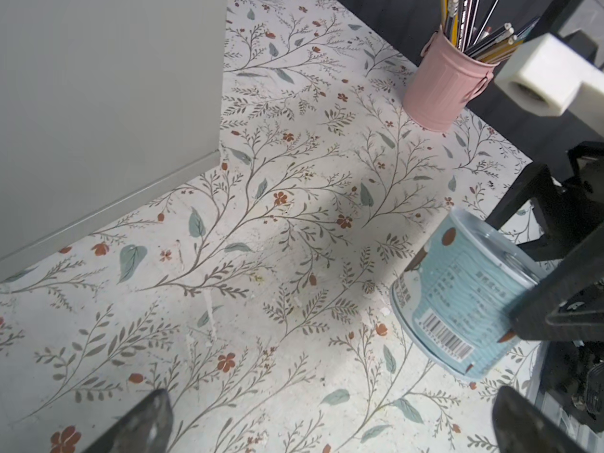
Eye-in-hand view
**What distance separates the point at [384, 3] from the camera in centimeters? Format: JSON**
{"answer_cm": 63.2}

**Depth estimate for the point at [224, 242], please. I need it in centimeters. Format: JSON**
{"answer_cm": 31.8}

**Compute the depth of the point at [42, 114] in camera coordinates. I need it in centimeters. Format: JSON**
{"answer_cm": 19.6}

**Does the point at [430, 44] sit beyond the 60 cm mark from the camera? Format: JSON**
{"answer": false}

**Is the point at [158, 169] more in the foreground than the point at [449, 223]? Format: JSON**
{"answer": false}

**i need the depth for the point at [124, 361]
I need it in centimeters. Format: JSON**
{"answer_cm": 25.3}

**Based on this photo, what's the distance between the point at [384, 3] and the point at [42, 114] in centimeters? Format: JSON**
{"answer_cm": 64.6}

